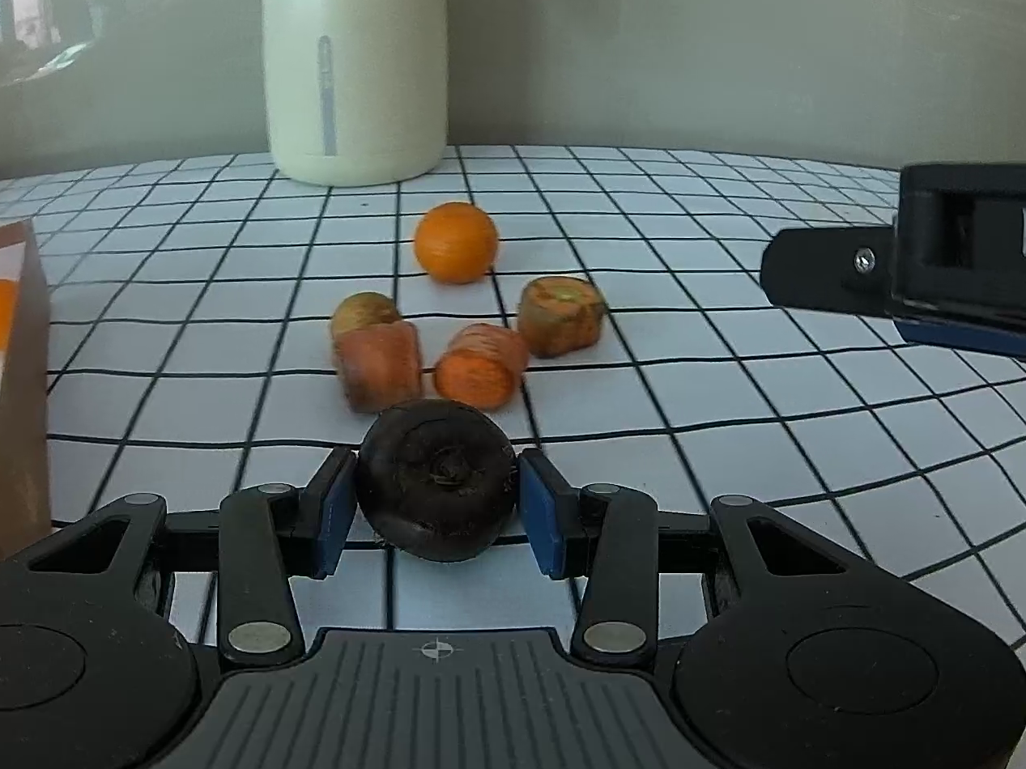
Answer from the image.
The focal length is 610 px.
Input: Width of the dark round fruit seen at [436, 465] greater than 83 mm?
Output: No.
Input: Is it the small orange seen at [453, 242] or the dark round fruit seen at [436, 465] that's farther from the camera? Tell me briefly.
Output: the small orange
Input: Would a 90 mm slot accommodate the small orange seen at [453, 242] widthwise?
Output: Yes.
